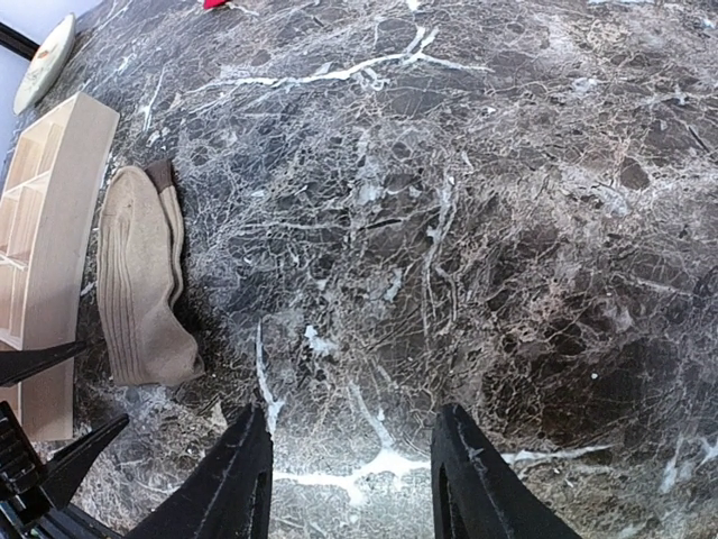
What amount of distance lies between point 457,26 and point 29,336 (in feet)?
1.249

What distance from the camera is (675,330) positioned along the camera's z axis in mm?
126

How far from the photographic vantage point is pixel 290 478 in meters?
0.182

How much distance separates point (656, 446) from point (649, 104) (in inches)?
6.52

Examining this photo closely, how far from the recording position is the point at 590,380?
0.138 m

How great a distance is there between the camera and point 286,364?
0.194m

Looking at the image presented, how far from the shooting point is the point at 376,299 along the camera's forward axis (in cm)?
18.2

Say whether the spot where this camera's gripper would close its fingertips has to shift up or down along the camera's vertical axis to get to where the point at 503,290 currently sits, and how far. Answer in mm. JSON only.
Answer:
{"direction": "up", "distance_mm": 21}

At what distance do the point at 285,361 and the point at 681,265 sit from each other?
0.201 meters

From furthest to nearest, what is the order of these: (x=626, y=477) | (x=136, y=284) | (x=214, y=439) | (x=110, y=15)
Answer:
(x=110, y=15)
(x=136, y=284)
(x=214, y=439)
(x=626, y=477)

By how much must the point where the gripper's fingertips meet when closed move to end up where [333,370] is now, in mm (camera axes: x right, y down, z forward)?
(-8, 19, 103)

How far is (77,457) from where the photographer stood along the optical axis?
164 mm

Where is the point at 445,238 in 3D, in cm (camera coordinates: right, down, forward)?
(4.6, -1.5, 17.5)

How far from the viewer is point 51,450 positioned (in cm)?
27.8

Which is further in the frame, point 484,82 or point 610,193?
point 484,82

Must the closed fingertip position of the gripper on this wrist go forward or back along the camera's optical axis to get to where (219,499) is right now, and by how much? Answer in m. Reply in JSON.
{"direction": "back", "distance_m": 0.035}

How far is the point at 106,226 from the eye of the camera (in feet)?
0.856

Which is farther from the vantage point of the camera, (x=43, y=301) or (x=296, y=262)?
(x=43, y=301)

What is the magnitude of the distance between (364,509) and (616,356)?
13.8 centimetres

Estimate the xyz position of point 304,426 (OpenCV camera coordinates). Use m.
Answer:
(-0.022, 0.079, 0.184)

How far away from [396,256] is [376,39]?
14.1 centimetres

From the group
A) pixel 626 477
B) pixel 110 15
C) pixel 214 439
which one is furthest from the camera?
pixel 110 15

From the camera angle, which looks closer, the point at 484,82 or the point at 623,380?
the point at 623,380

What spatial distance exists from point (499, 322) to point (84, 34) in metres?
0.690

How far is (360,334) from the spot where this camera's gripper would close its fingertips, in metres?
0.102

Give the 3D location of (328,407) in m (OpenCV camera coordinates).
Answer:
(-0.010, 0.067, 0.181)

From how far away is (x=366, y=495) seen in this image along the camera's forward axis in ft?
0.543
